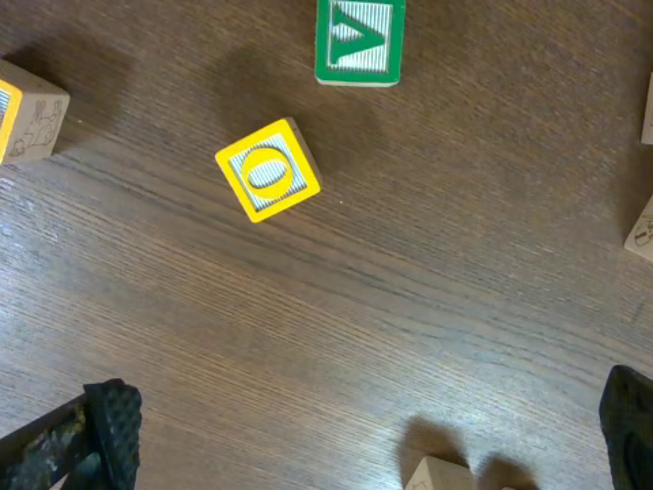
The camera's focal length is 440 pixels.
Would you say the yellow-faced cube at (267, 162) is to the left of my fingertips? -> Yes.
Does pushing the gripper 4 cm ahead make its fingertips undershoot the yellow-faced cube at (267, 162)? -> Yes.
